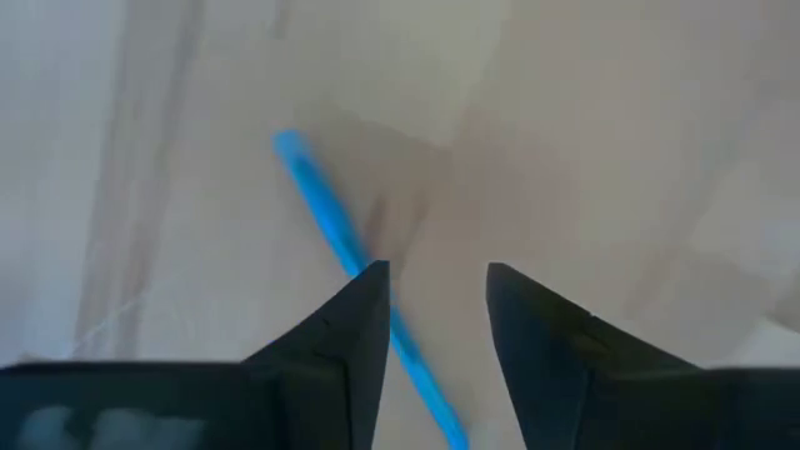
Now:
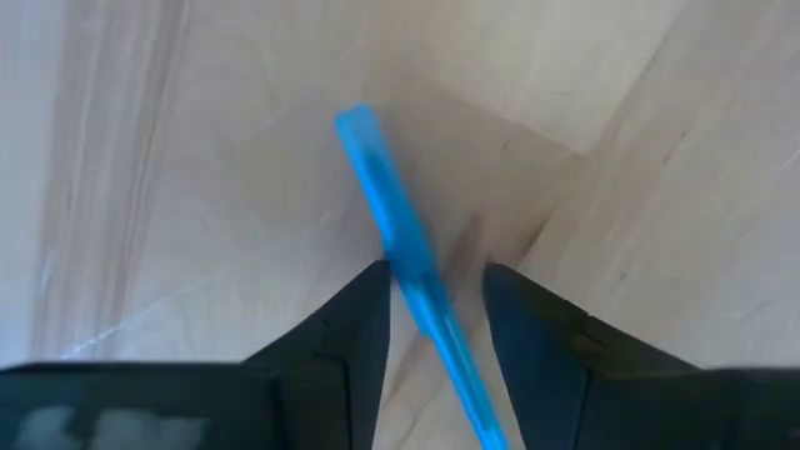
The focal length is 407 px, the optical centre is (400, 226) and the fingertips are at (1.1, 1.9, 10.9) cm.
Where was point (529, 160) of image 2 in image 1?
[408, 155]
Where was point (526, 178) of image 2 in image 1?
[408, 167]
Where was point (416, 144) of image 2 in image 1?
[334, 152]
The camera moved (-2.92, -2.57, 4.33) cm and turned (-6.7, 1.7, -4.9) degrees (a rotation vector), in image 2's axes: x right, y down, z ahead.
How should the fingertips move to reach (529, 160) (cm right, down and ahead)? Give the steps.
Same point in image 1: (408, 155)
Lens distortion: small
Corrected for the turn = (408, 155) rotated by (6.7, -1.7, 4.9) degrees = (404, 105)
Shift in x = 404 - 529 = -125 px
Pixels from centre = 404 - 400 = 4 px
Depth = (focal length * move right - pixels from centre * move ahead) / shift = (407 * (-2.92) - 4 * 4.33) / (-125) = (-1188.44 - 17.32) / (-125) = -1205.76 / (-125) = 9.6 cm
Right of the camera = (x - centre x) * depth / focal length = (529 - 400) * 9.6 / 407 = 3.0 cm
Down from the camera = (y - centre y) * depth / focal length = (160 - 226) * 9.6 / 407 = -1.6 cm
From the fingertips = (right, down, depth) - fingertips = (3.0, -1.6, 9.6) - (1.1, 1.9, 10.9) = (1.9, -3.5, -1.3) cm
Between the fingers? no
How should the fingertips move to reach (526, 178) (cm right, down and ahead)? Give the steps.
Same point in image 1: (408, 167)
Lens distortion: small
Corrected for the turn = (408, 167) rotated by (6.7, -1.7, 4.9) degrees = (403, 118)
Shift in x = 403 - 526 = -123 px
Pixels from centre = 403 - 400 = 3 px
Depth = (focal length * move right - pixels from centre * move ahead) / shift = (407 * (-2.92) - 3 * 4.33) / (-123) = (-1188.44 - 12.99) / (-123) = -1201.43 / (-123) = 9.8 cm
Right of the camera = (x - centre x) * depth / focal length = (526 - 400) * 9.8 / 407 = 3.0 cm
Down from the camera = (y - centre y) * depth / focal length = (178 - 226) * 9.8 / 407 = -1.2 cm
From the fingertips = (right, down, depth) - fingertips = (3.0, -1.2, 9.8) - (1.1, 1.9, 10.9) = (1.9, -3.1, -1.1) cm
Between the fingers? no
